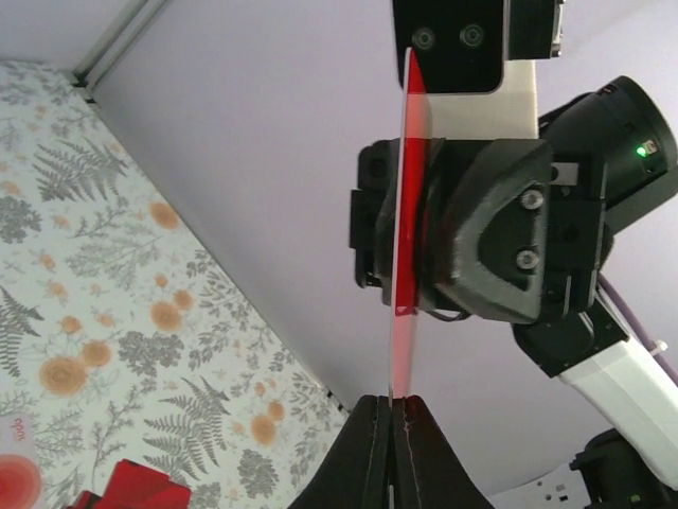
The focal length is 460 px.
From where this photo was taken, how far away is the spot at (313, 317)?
80.5 cm
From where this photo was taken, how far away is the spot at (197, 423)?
55.4 cm
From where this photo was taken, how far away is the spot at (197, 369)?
59.9 cm
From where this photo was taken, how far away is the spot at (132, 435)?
49.2 cm
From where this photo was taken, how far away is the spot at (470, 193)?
12.2 cm
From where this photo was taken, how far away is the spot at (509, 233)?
15.1 cm
